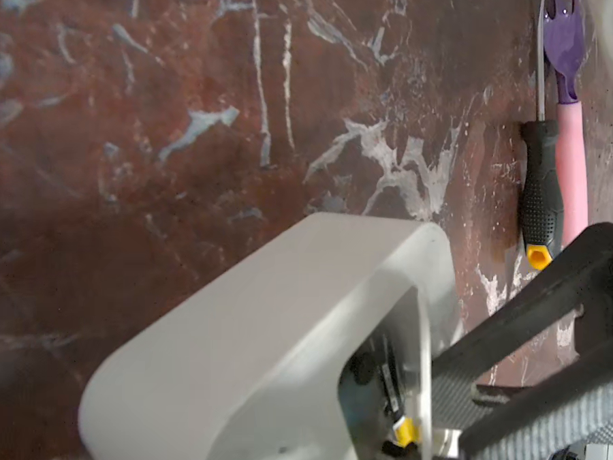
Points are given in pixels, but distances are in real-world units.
The straight-line distance between pixel 129,376 and pixel 309,69 is 8.5 cm.
distance from pixel 191,54 to pixel 80,3 is roughly 2.1 cm
The depth of pixel 191,54 is 11.2 cm.
Of the two, pixel 80,3 and pixel 383,228, the farther is pixel 383,228.
From the viewpoint of this photo, pixel 309,69 is 13.6 cm away.
For pixel 276,246 versus pixel 502,242, the deeper object is pixel 502,242.
Pixel 129,376 appears at a camera distance of 9.8 cm.
Straight-line distance, pixel 383,228 to pixel 276,246: 2.8 cm.
